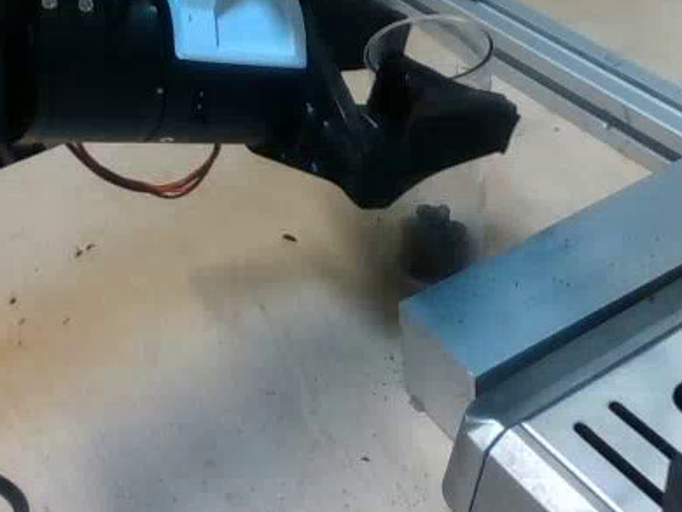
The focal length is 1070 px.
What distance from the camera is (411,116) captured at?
0.378 m

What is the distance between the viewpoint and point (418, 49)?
18.15 inches

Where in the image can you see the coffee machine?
(581, 303)

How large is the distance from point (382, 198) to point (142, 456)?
0.150 metres

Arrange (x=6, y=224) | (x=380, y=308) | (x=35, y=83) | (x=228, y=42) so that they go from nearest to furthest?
1. (x=35, y=83)
2. (x=228, y=42)
3. (x=380, y=308)
4. (x=6, y=224)

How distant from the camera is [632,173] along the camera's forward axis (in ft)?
1.780

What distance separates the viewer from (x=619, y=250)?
42.6cm

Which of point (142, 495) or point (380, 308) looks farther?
point (380, 308)

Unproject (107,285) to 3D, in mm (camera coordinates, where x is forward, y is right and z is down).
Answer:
(524, -115, 15)

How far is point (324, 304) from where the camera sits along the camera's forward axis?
0.495 metres

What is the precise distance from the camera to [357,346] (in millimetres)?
471

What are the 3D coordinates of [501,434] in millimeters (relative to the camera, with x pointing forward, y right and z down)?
(356, 54, 60)

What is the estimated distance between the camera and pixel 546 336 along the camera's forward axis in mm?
394

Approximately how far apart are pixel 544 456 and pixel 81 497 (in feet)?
0.625

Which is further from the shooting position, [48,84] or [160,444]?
[160,444]

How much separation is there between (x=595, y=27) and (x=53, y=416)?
393mm

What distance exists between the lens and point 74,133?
13.08 inches

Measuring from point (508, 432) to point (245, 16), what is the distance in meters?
0.162
